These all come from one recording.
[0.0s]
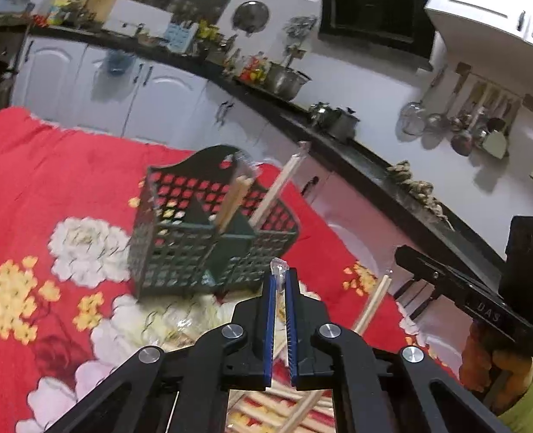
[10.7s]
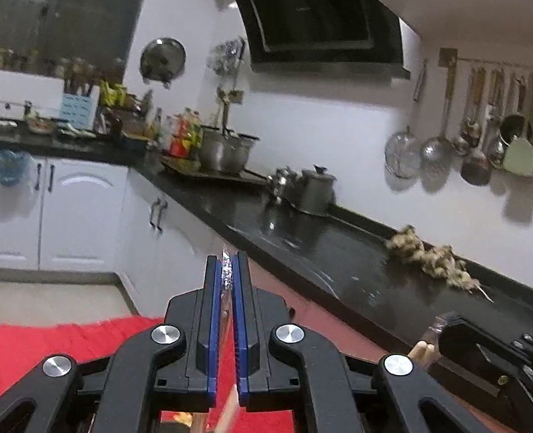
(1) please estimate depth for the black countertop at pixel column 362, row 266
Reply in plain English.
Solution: 82.6 cm or so.
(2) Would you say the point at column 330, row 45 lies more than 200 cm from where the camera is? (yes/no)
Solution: no
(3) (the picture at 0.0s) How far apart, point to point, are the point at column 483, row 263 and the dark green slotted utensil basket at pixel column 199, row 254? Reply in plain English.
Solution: Straight line: 85.2 cm.
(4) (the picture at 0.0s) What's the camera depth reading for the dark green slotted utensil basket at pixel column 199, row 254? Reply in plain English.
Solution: About 25.9 cm.
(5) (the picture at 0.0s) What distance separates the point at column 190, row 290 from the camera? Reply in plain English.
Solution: Around 29.2 cm.
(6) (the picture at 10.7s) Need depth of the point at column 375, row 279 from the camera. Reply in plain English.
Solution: I'd estimate 76.4 cm.
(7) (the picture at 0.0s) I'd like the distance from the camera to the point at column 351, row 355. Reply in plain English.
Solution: That's 6.6 cm.
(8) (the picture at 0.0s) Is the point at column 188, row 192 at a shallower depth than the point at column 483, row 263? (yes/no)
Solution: yes
